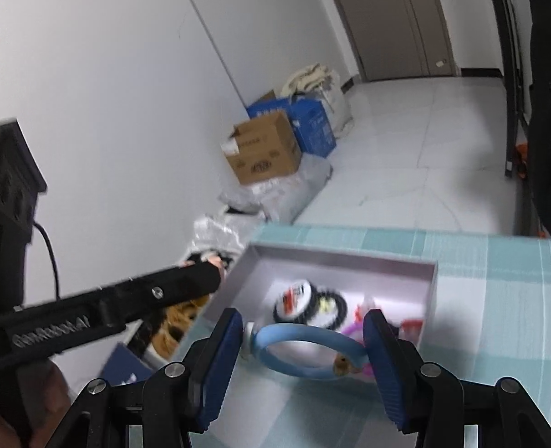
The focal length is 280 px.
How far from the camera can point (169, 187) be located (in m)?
1.02

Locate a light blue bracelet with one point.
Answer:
(306,349)

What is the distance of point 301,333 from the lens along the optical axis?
0.11 m

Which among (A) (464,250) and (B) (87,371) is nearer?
(A) (464,250)

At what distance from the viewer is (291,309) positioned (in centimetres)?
25.0

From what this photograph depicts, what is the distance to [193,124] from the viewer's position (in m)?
1.07

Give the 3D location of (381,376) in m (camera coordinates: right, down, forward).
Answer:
(0.035, 0.051, 0.079)

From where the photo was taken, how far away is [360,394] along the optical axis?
6.97 inches

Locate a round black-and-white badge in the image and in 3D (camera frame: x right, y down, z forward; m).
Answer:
[295, 297], at (0.018, 0.069, 0.259)

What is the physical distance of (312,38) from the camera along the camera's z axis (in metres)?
1.69

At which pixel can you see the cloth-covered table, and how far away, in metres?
[502,336], 0.155 metres

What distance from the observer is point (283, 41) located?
1.45m

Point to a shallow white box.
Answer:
(343, 256)

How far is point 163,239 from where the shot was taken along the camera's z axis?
1.01m

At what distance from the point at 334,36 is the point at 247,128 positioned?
150.0 cm

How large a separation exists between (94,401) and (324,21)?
2464mm

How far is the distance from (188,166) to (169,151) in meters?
0.10

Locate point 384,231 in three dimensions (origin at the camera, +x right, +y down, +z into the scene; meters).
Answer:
(0.123, 0.008, 0.302)

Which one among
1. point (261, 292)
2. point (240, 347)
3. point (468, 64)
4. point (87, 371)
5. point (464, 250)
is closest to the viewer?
point (240, 347)

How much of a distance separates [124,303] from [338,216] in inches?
38.09

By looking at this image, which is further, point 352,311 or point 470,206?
point 470,206
